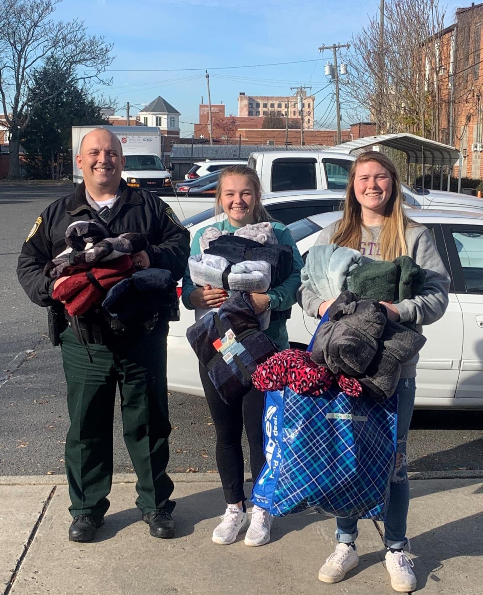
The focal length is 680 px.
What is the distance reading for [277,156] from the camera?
373 inches

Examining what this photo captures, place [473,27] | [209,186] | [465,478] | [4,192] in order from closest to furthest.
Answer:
[465,478], [209,186], [473,27], [4,192]

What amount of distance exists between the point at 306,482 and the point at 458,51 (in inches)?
918

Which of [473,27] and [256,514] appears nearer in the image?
[256,514]

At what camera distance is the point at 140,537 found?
136 inches

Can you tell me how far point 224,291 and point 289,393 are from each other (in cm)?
66

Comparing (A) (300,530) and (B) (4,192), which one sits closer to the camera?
(A) (300,530)

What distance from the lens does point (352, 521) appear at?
3.09 metres

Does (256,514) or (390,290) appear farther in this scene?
(256,514)

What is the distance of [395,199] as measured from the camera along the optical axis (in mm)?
2998

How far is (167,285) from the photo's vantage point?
314cm

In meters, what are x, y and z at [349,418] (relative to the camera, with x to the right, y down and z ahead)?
(0.42, 0.48, 2.70)

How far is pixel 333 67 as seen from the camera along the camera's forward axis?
1508 inches

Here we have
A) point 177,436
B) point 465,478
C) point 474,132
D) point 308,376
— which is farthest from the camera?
point 474,132

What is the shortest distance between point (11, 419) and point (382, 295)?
3.59 metres

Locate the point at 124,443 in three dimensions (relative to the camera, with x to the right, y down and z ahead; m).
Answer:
(-0.86, 1.06, 4.98)

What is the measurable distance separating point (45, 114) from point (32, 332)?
47.8m

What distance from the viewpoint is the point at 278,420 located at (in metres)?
2.77

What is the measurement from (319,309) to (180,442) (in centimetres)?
234

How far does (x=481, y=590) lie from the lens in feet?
9.98

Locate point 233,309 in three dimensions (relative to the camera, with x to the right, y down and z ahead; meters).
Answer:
(-0.03, 0.05, 3.09)

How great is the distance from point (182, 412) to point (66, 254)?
2666 mm

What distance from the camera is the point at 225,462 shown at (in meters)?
3.43
